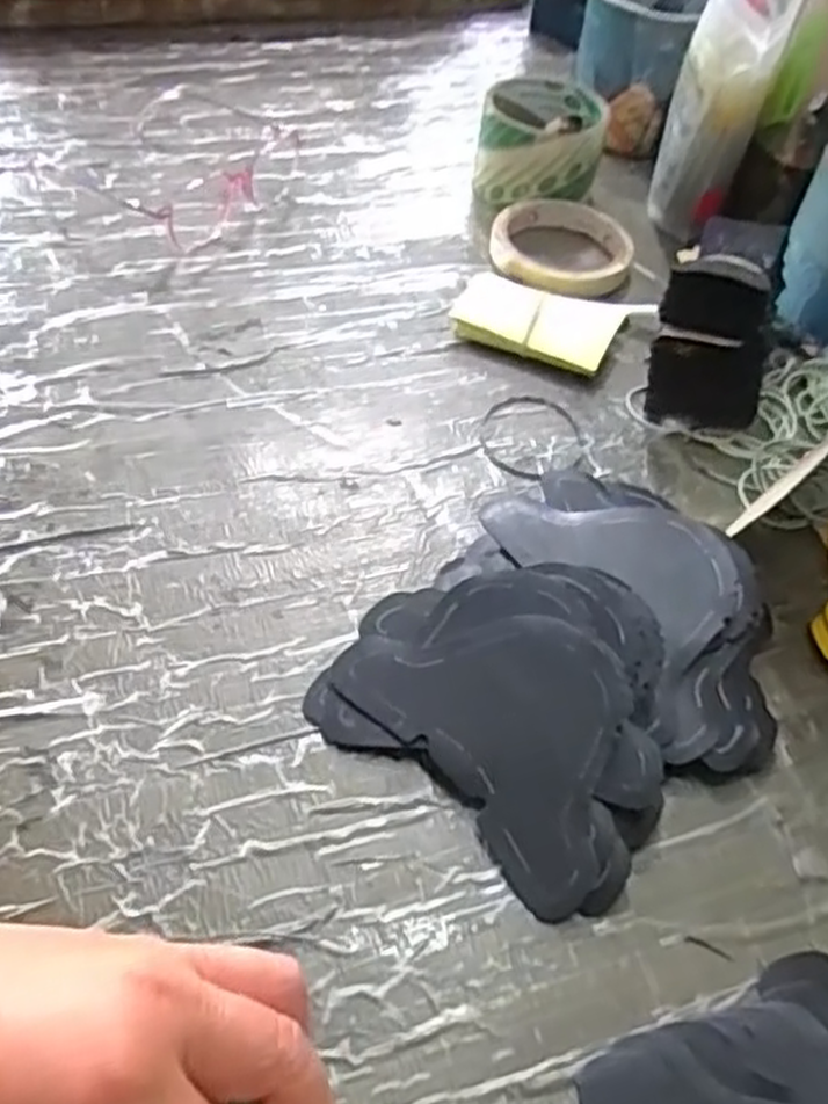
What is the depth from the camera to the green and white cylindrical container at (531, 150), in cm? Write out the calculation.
Opposite edges: (476, 139), (605, 139)
True span across the line of sight ≈ 9.1 cm
Span in pixels = 605 − 476 = 129 px
Focal length ≈ 930 px
Distance from the camera = focal length × true span ÷ span in pixels = 930 × 9.1 ÷ 129 = 65.6 cm
